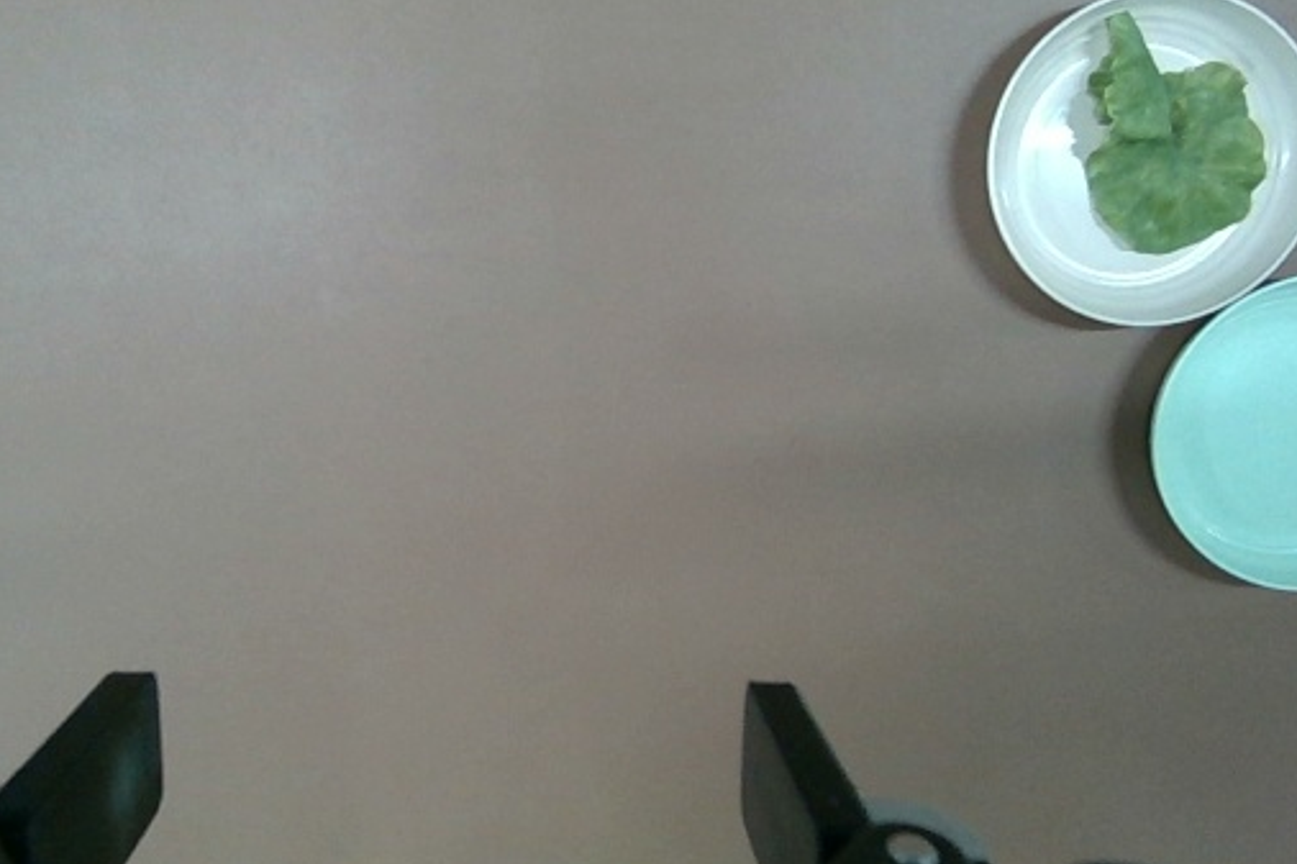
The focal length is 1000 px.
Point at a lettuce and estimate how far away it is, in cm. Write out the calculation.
Position in the image: (1172, 152)
Edges: (1106, 132), (1263, 137)
Apparent span = √((1263 − 1106)² + (137 − 132)²) = 157 px
Physical span ≈ 9.6 cm
Distance from the camera = focal length × physical span / apparent span = 1000 × 9.6 / 157 = 61.1 cm
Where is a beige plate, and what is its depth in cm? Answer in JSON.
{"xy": [1044, 216], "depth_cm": 60.7}
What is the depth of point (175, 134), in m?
0.625
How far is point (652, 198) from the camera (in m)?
0.620
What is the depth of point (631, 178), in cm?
61.9
